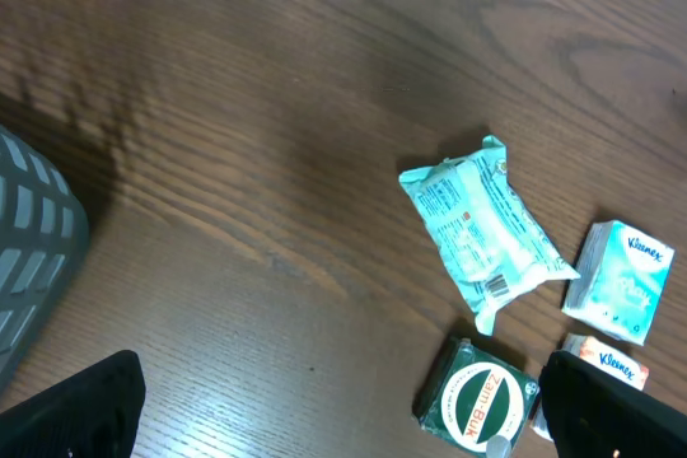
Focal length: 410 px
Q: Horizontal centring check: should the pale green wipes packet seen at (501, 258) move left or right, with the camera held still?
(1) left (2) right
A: 1
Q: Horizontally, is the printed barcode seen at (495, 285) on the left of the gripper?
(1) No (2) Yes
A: 1
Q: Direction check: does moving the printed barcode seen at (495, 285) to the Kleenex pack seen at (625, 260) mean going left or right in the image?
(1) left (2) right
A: 2
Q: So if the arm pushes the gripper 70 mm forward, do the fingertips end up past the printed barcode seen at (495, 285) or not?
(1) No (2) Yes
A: 1
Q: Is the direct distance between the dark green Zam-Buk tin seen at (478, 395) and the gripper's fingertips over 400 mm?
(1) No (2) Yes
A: 1
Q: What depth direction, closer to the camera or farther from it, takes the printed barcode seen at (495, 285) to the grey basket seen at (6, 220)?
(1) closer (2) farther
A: 1
